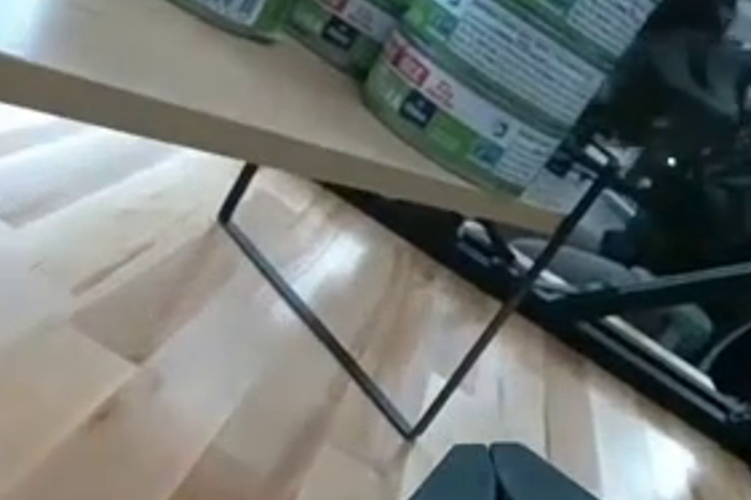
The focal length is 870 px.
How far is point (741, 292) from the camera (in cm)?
72.7
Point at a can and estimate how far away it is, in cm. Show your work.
Pixel: (485, 140)
Endpoints: (373, 67), (540, 173)
Apparent span = √((540 - 373)² + (173 - 67)²) = 198 px
Actual span ≈ 7.9 cm
Distance = focal length · actual span / apparent span = 870 · 7.9 / 198 = 34.7 cm
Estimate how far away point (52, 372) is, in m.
0.347
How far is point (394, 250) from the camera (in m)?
0.699
